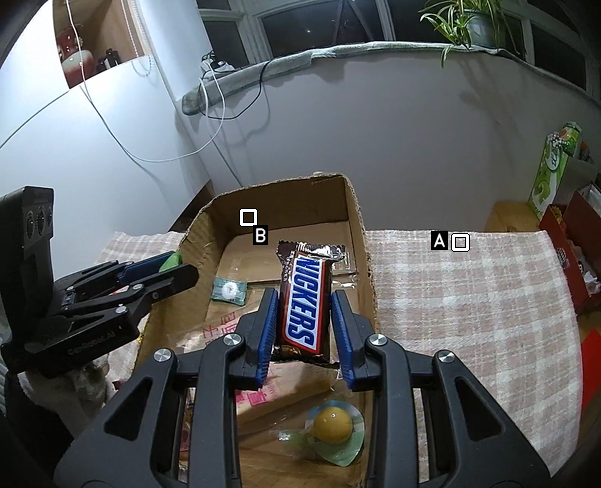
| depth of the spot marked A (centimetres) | 19.8 |
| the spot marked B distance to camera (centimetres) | 26.8 |
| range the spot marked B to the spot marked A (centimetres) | 23.8 |
